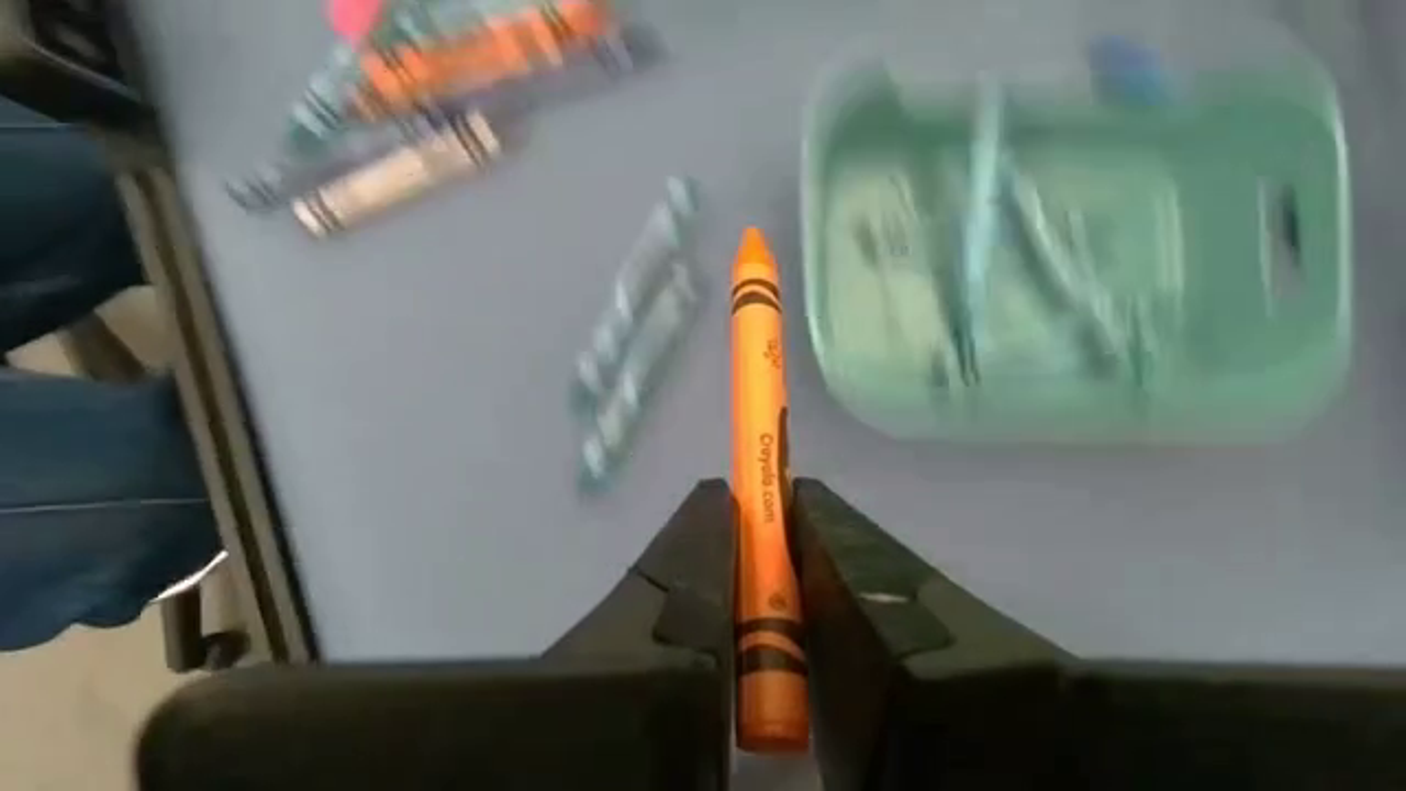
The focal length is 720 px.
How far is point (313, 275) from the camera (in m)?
0.269
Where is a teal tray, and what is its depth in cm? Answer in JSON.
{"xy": [1194, 187], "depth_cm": 25.2}
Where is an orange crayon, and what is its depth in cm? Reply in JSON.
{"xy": [774, 706], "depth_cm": 7.8}
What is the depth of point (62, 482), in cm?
42.6
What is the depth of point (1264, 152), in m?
0.223
